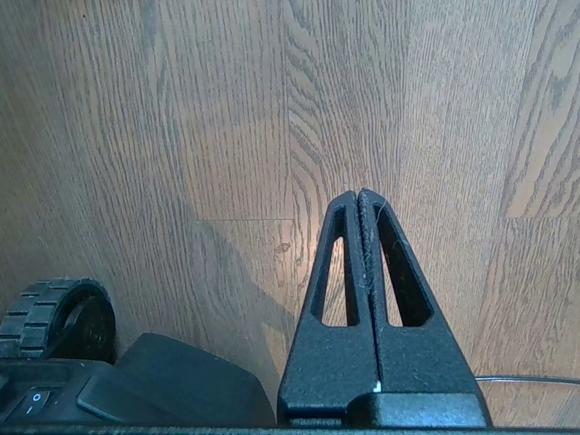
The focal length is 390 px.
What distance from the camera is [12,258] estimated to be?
0.535m

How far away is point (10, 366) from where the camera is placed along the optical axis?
36.5 cm

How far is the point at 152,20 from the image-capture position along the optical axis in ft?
1.310

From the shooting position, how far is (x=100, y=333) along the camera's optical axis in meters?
0.507

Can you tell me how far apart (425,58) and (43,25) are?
0.382m

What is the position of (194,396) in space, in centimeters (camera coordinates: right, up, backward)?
(-10.1, -19.2, -42.7)

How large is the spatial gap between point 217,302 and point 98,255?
16.0 cm

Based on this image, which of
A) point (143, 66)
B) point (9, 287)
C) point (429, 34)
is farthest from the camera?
point (9, 287)

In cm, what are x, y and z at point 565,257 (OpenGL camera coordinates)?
(34.2, -4.9, -45.3)

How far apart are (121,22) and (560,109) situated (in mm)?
460

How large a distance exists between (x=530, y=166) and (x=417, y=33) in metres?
0.193

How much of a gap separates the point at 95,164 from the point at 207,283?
7.65 inches

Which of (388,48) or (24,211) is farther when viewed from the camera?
(24,211)

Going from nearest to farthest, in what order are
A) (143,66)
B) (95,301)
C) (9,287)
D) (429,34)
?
(429,34)
(143,66)
(95,301)
(9,287)

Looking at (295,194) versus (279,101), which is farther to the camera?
(295,194)

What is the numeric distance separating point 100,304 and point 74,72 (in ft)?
0.888

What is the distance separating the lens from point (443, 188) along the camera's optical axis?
434 millimetres

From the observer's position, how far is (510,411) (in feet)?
1.834

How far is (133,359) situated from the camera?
17.74 inches

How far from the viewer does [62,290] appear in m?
0.463

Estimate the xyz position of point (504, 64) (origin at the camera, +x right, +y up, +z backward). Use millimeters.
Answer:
(218, 156, -376)

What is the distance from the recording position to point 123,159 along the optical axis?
464mm

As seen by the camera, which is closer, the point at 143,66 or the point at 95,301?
the point at 143,66
